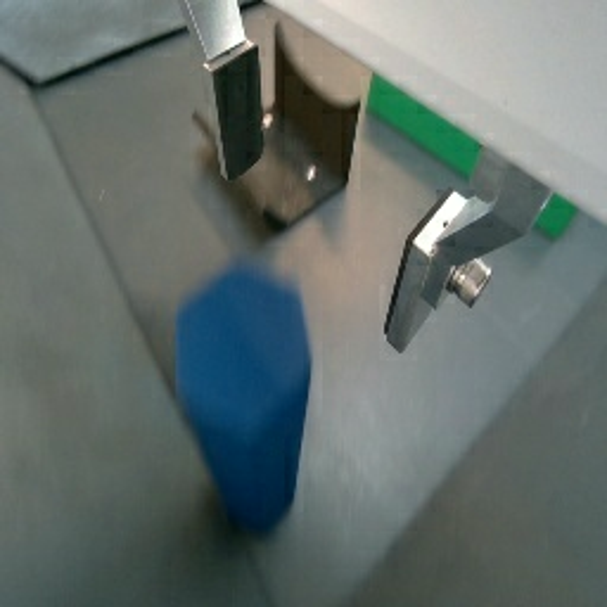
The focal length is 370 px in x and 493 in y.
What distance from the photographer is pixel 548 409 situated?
9.94 inches

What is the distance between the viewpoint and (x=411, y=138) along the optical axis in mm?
415

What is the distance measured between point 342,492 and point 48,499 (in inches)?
6.69

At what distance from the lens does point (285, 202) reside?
35.4cm

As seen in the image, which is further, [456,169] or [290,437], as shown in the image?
[456,169]

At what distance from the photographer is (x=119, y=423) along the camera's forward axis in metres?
0.221

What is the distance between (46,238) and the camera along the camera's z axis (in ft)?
0.918

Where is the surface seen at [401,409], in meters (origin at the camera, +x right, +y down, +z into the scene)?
(0.079, 0.060, 0.279)

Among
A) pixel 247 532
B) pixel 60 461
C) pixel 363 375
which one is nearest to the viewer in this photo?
pixel 60 461

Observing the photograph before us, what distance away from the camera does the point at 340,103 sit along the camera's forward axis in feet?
1.093

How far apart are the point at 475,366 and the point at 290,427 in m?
0.216

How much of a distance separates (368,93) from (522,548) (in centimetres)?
38.8

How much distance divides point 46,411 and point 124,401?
0.146 feet

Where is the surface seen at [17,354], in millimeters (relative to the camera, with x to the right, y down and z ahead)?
(-157, 22, 206)

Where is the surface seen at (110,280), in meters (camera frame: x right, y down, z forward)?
(-0.150, -0.014, 0.297)

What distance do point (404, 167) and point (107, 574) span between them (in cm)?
36.5

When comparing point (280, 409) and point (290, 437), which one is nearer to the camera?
point (280, 409)

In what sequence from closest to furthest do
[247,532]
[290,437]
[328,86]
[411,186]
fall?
[290,437] < [247,532] < [411,186] < [328,86]

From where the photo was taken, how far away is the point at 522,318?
31.9 cm

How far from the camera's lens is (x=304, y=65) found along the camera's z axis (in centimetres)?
47.0

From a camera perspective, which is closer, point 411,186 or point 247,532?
point 247,532

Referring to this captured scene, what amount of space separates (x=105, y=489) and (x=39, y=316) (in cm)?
10.0

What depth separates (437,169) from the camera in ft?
1.302
